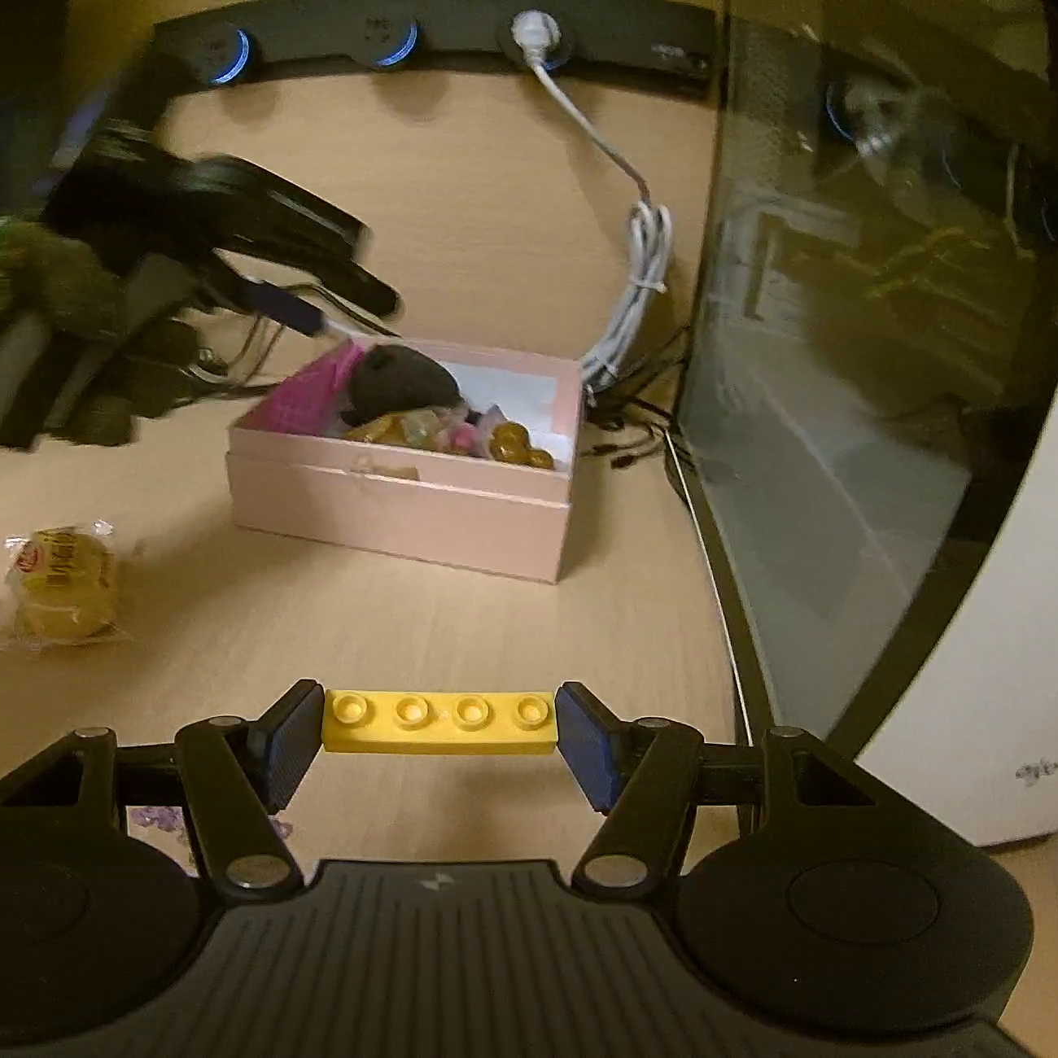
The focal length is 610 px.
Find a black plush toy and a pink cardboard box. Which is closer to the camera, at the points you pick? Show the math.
Black plush toy: pixel (395, 376), depth ≈ 40.4 cm
Pink cardboard box: pixel (468, 512), depth ≈ 30.5 cm
Compare the depths: 30.5 < 40.4
Closer: pink cardboard box
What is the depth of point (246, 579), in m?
0.313
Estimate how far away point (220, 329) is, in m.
0.534
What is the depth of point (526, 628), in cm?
29.1
